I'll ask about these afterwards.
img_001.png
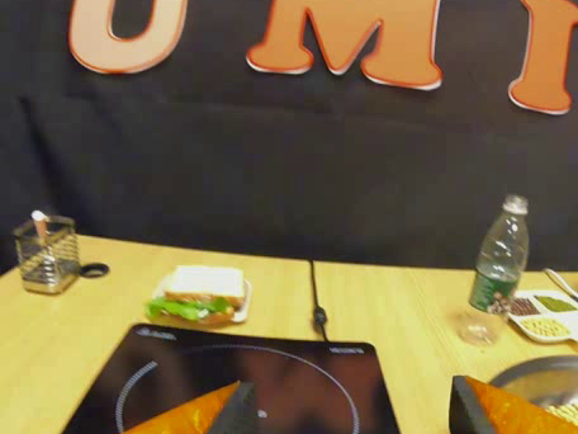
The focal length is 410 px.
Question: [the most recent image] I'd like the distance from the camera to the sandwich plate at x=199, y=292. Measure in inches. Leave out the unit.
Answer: 20.0

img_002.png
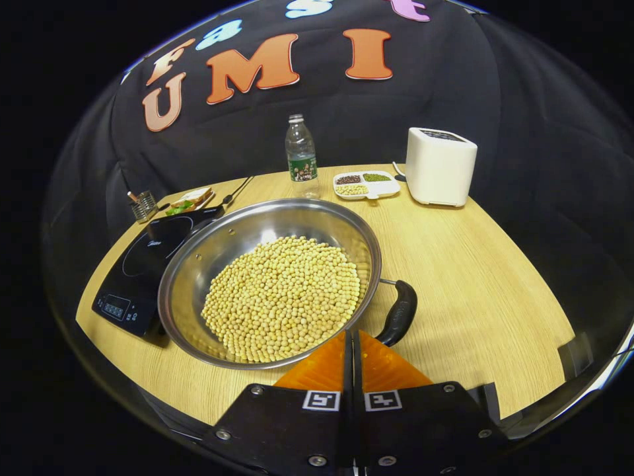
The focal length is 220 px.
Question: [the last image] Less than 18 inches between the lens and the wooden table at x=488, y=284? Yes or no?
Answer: yes

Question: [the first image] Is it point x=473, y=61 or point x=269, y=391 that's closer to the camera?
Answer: point x=269, y=391

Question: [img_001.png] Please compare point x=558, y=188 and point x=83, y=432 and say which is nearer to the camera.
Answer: point x=83, y=432

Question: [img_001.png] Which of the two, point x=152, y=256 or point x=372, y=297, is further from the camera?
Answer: point x=152, y=256

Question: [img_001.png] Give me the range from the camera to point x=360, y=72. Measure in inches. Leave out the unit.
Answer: 26.9

